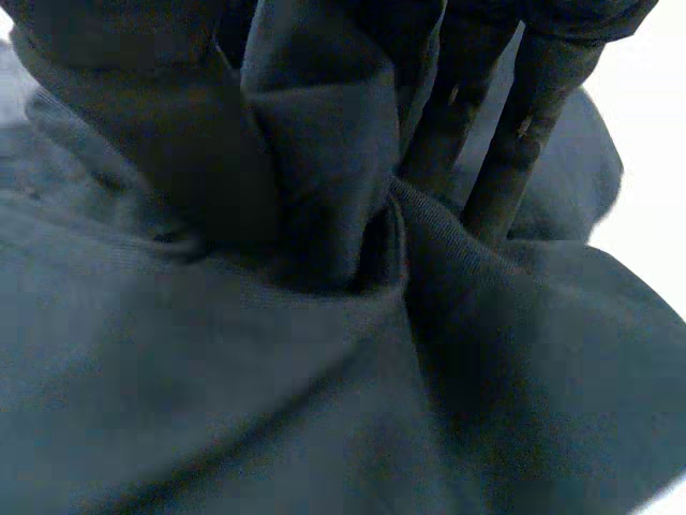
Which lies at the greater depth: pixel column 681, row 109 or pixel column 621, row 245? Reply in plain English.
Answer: The more distant is pixel column 681, row 109.
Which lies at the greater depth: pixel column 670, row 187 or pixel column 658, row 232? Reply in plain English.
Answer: The more distant is pixel column 670, row 187.
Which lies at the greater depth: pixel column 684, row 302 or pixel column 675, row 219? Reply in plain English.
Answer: The more distant is pixel column 675, row 219.
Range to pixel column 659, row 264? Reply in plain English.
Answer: Roughly 0.310 m from the viewpoint.
